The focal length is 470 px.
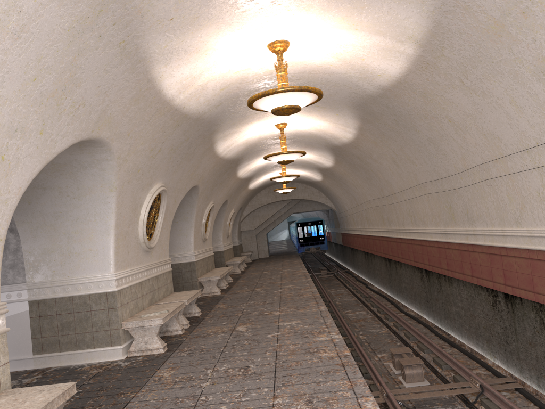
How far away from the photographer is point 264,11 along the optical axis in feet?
17.2

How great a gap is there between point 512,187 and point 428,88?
1.72m

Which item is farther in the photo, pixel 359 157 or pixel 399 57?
pixel 359 157

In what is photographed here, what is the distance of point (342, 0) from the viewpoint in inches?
199

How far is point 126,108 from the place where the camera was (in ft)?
18.3

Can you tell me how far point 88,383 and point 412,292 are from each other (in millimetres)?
9076

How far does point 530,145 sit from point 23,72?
515 cm

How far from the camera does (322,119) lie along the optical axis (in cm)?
1046

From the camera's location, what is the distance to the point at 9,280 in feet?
22.5

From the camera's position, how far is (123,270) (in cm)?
716

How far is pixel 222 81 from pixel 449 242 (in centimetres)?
519

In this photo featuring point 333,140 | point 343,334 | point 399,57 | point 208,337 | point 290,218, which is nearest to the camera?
point 399,57

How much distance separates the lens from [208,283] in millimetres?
12888

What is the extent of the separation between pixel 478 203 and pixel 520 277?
4.56ft

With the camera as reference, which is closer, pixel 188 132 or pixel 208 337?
pixel 208 337

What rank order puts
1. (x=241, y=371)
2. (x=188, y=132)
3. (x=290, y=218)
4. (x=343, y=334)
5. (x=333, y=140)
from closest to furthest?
(x=241, y=371) < (x=188, y=132) < (x=343, y=334) < (x=333, y=140) < (x=290, y=218)

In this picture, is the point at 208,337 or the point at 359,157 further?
the point at 359,157

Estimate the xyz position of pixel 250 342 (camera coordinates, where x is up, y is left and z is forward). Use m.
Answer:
(-2.00, 0.31, 6.84)

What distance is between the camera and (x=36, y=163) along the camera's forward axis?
14.5ft

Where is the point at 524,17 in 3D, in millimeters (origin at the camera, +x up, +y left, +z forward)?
(1618, -2179, 4082)

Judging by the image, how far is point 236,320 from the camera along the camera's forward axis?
868cm

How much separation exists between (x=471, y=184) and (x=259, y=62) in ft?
12.3

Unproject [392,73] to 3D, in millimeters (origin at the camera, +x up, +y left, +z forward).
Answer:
(1846, -1696, 6669)
